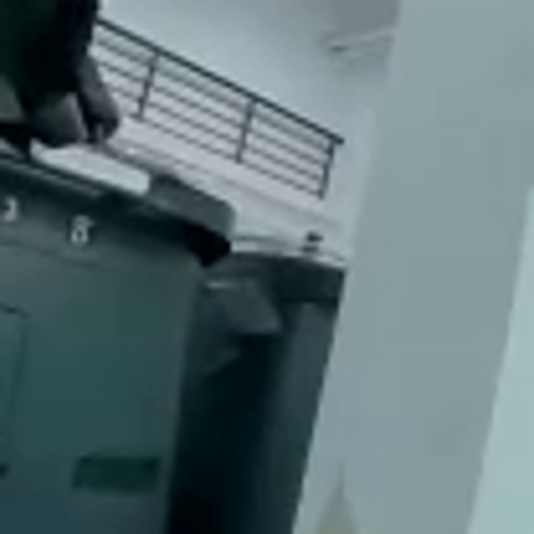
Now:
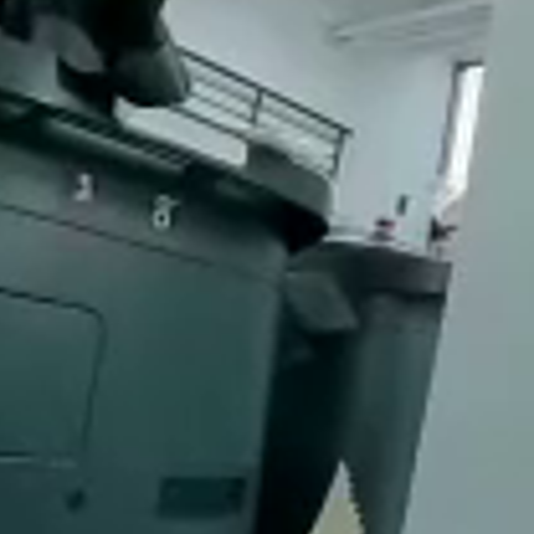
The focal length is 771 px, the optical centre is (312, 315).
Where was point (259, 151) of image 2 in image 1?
[161, 179]
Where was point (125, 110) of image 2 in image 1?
[39, 150]
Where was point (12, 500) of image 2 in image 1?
out of view
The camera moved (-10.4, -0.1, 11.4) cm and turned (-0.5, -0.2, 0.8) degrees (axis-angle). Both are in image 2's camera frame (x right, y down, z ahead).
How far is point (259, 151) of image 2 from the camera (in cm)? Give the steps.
In image 1: (161, 179)
Lens distortion: small
Without the rotation = (161, 179) rotated by (0.5, 0.2, -0.8) degrees = (162, 174)
Parallax in x = 162 - 259 = -97 px
Pixels from centre = 162 - 312 = -150 px
Depth = (focal length * move right - pixels from centre * move ahead) / parallax = (771 * (-10.4) - (-150) * 11.4) / (-97) = (-8018.4 - (-1710)) / (-97) = -6308.4 / (-97) = 65.0 cm
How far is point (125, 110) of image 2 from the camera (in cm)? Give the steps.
In image 1: (39, 150)
Lens distortion: too large to triangulate
Depth ~ 55.1 cm
